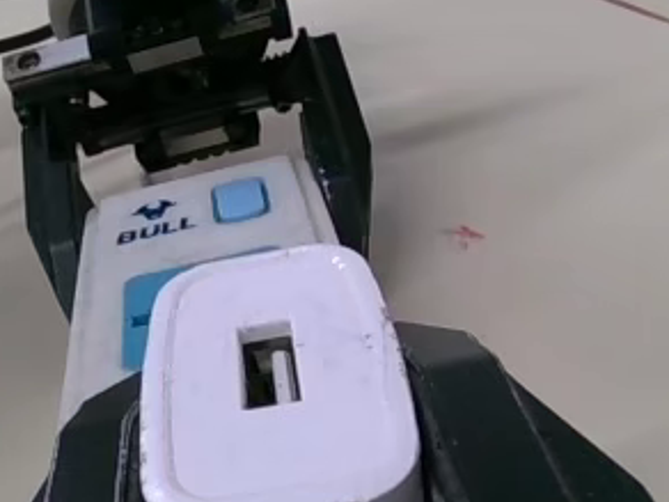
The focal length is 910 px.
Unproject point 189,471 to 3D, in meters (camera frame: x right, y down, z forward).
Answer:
(-0.012, 0.018, 0.070)

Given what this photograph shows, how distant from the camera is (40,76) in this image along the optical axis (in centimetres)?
21.0

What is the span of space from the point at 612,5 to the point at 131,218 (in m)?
0.243

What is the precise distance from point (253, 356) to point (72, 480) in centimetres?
2.2

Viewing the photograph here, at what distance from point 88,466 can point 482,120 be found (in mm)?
226

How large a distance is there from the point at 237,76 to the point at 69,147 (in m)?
0.046

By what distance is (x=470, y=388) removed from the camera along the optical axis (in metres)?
0.078

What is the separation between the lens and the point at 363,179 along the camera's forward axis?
215mm

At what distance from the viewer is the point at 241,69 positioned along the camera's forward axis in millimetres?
229

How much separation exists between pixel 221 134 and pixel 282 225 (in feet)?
0.210

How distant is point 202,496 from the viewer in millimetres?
68

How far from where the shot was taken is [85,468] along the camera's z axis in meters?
0.073

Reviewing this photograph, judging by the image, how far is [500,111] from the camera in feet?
0.945

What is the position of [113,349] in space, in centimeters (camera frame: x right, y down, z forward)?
(-4.0, 1.8, 15.9)

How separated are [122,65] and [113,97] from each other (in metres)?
0.015

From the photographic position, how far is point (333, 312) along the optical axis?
0.087m

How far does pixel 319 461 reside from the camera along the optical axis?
70mm

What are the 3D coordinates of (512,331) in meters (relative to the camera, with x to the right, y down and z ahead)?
(0.036, 0.017, 0.194)
